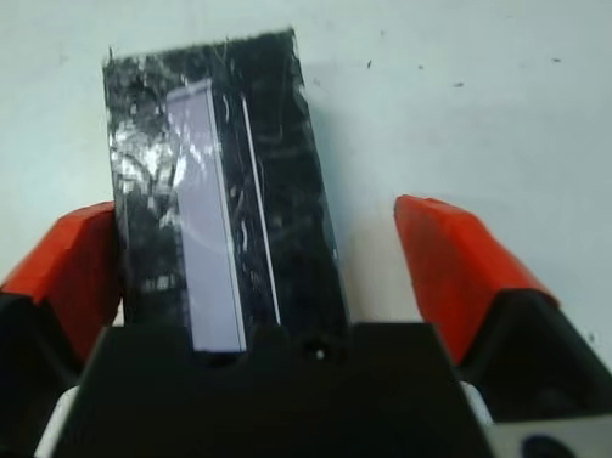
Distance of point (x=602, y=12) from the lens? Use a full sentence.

In camera coordinates, point (x=602, y=12) has a depth of 14.0 centimetres.

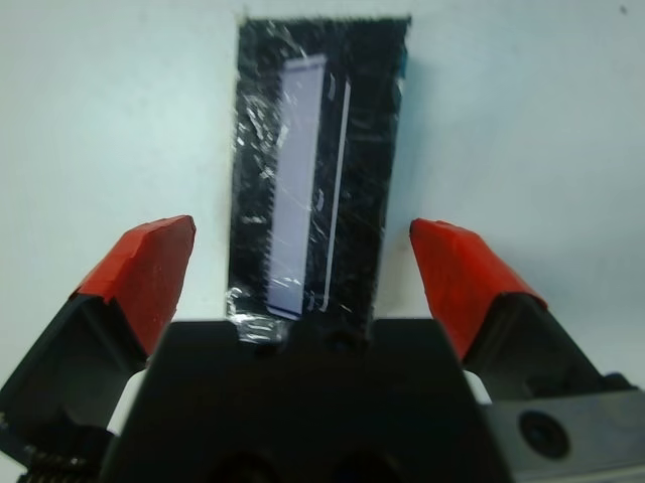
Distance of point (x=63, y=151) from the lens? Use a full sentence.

In camera coordinates, point (x=63, y=151) has a depth of 12.9 centimetres.

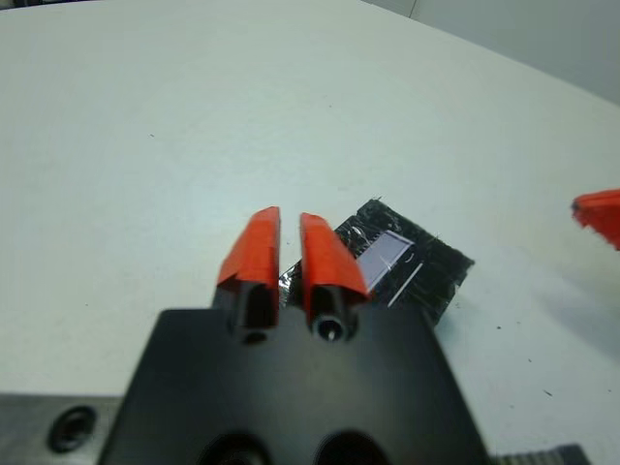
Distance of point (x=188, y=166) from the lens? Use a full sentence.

In camera coordinates, point (x=188, y=166) has a depth of 16.9 centimetres.

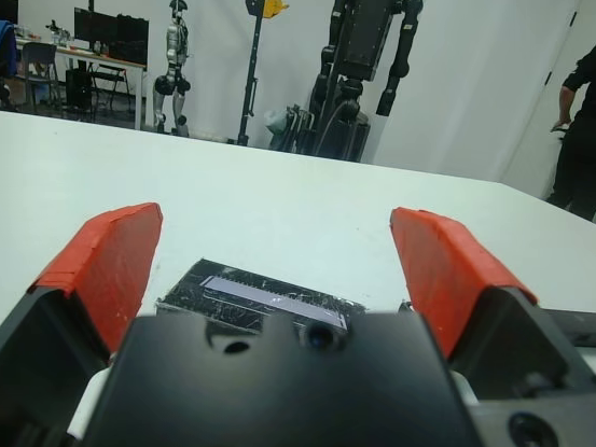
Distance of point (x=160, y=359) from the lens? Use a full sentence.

In camera coordinates, point (x=160, y=359) has a depth of 4.9 centimetres.

